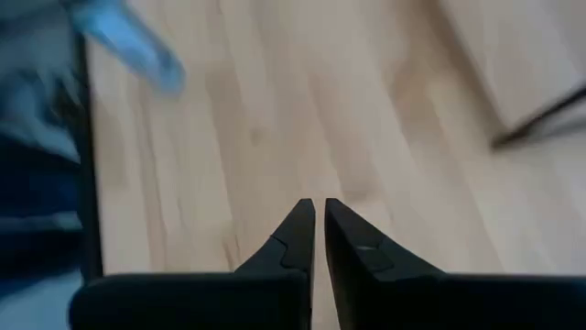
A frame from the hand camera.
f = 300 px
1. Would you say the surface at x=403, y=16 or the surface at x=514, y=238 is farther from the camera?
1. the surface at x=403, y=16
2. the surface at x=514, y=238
1. the surface at x=403, y=16
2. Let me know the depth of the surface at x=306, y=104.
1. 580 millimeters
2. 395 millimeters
2. 395 millimeters
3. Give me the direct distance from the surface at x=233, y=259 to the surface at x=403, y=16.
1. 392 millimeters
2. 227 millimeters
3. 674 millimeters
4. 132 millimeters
1. 392 millimeters
